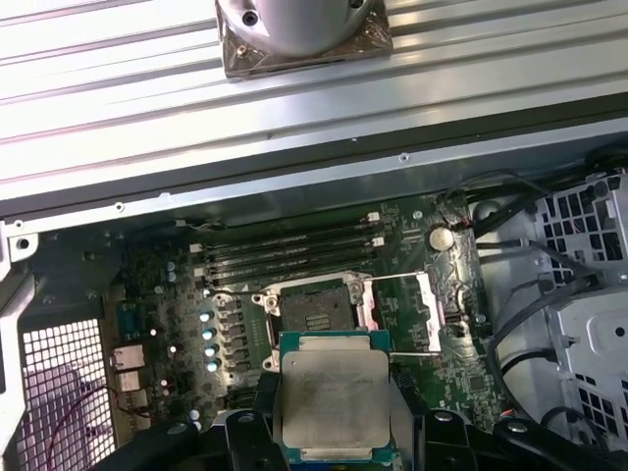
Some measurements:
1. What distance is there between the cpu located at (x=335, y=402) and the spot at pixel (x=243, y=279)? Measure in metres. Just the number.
0.187
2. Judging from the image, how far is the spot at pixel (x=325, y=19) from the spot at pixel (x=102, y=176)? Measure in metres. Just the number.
0.244
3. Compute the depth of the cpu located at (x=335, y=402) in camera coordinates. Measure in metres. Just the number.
0.157
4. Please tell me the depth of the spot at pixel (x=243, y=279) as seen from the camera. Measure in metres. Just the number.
0.329
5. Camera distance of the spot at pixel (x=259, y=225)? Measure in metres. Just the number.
0.332
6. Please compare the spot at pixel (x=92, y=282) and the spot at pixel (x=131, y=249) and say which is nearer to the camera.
spot at pixel (x=92, y=282)
